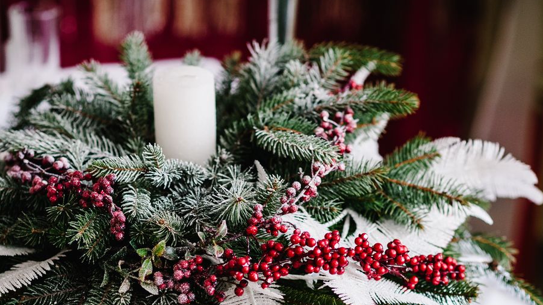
[request] To pick up the white pillar candle at (185, 113), how wide is it across, in meters? Leave out the unit.
[reply] 0.068
[request] Depth reading at the white pillar candle at (185, 113), in meters? Leave out the unit.
[reply] 1.039
